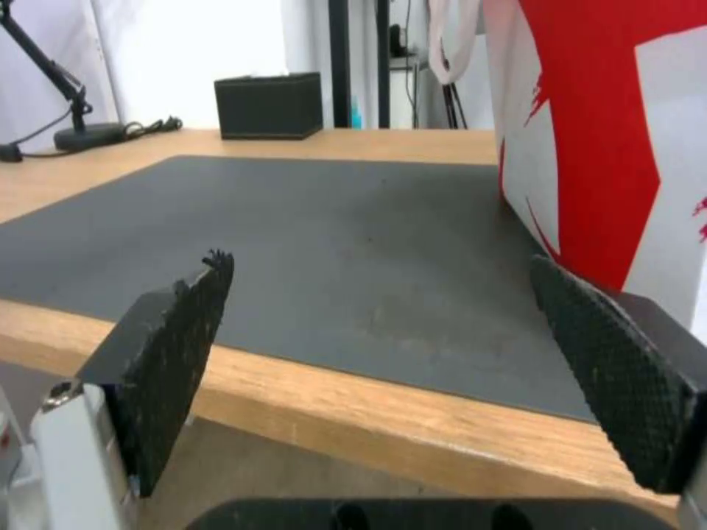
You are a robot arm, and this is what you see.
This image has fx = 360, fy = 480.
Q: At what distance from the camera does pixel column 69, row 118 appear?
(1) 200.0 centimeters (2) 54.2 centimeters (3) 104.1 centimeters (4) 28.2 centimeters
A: 3
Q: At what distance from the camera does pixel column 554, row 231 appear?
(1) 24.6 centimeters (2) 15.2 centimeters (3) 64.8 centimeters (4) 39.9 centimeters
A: 1
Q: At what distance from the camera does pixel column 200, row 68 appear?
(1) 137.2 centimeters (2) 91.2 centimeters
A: 2
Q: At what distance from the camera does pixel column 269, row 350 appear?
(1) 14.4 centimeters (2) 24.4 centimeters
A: 2
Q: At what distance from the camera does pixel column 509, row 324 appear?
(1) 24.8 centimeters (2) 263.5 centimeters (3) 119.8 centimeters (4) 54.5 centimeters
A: 1
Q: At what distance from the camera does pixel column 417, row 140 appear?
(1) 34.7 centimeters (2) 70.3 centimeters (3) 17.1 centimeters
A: 2
